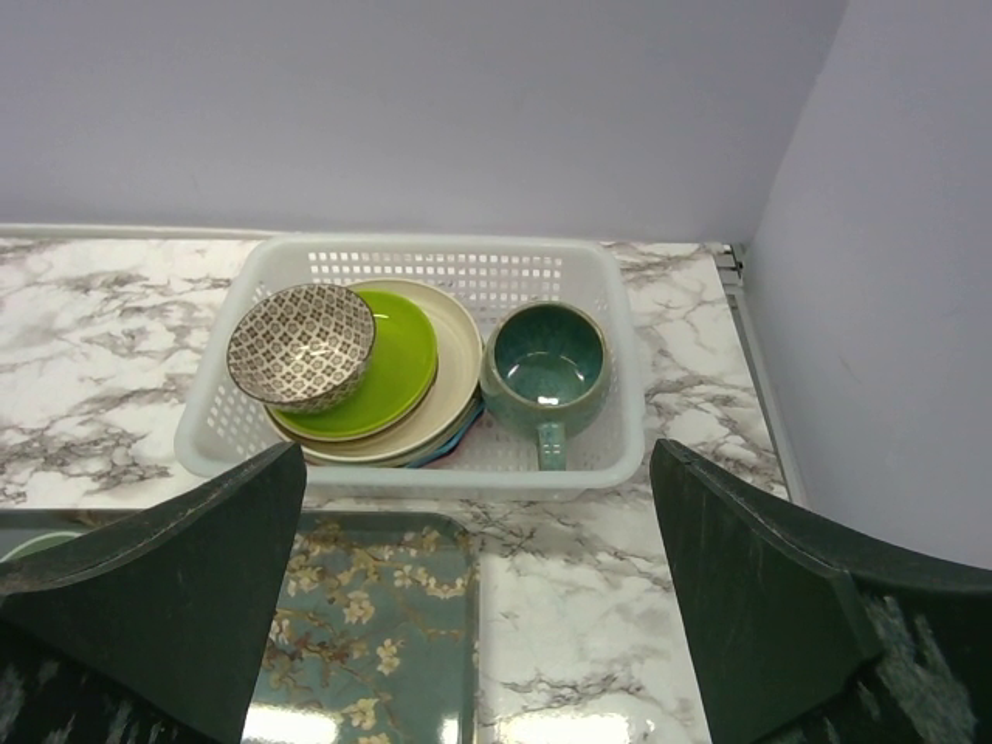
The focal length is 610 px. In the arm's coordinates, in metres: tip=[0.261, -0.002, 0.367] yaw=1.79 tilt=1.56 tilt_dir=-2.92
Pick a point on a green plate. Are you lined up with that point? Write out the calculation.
Green plate: at (400, 371)
Where the gripper would land if lowered straight down: (488, 725)
Gap right in the picture ≈ -0.075 m
Gap up in the picture ≈ 0.248 m
Picture right, in the arm's axes = (cos(yaw), sin(yaw)) = (cos(1.79), sin(1.79)) = (-0.217, 0.976)
Picture up, in the arm's axes = (-sin(yaw), cos(yaw)) = (-0.976, -0.217)
Move = gap right · picture right + gap up · picture up = -0.075 · (-0.217, 0.976) + 0.248 · (-0.976, -0.217) = (-0.226, -0.127) m
Goal = tip + move = (0.261, -0.002) + (-0.226, -0.127) = (0.035, -0.129) m
Distance to move = √((-0.226)² + (-0.127)²) = 0.259 m
Lined up (within 0.02 m)? 0.259 ≥ 0.02, so no
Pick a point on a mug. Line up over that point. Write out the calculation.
Mug: at (546, 365)
Where the gripper would land if lowered straight down: (488, 725)
Gap right in the picture ≈ 0.047 m
Gap up in the picture ≈ 0.253 m
Picture right, in the arm's axes = (cos(yaw), sin(yaw)) = (cos(1.79), sin(1.79)) = (-0.217, 0.976)
Picture up, in the arm's axes = (-sin(yaw), cos(yaw)) = (-0.976, -0.217)
Move = gap right · picture right + gap up · picture up = 0.047 · (-0.217, 0.976) + 0.253 · (-0.976, -0.217) = (-0.257, -0.009) m
Goal = tip + move = (0.261, -0.002) + (-0.257, -0.009) = (0.004, -0.011) m
Distance to move = √((-0.257)² + (-0.009)²) = 0.257 m
Lined up to begin with (within 0.02 m)? 0.257 ≥ 0.02, so no
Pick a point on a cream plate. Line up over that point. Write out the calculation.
Cream plate: at (459, 341)
Where the gripper would land if lowered straight down: (488, 725)
Gap right in the picture ≈ -0.028 m
Gap up in the picture ≈ 0.293 m
Picture right, in the arm's axes = (cos(yaw), sin(yaw)) = (cos(1.79), sin(1.79)) = (-0.217, 0.976)
Picture up, in the arm's axes = (-sin(yaw), cos(yaw)) = (-0.976, -0.217)
Move = gap right · picture right + gap up · picture up = -0.028 · (-0.217, 0.976) + 0.293 · (-0.976, -0.217) = (-0.280, -0.091) m
Goal = tip + move = (0.261, -0.002) + (-0.280, -0.091) = (-0.019, -0.093) m
Distance to move = √((-0.280)² + (-0.091)²) = 0.294 m
Lined up to begin with (within 0.02 m)? 0.294 ≥ 0.02, so no
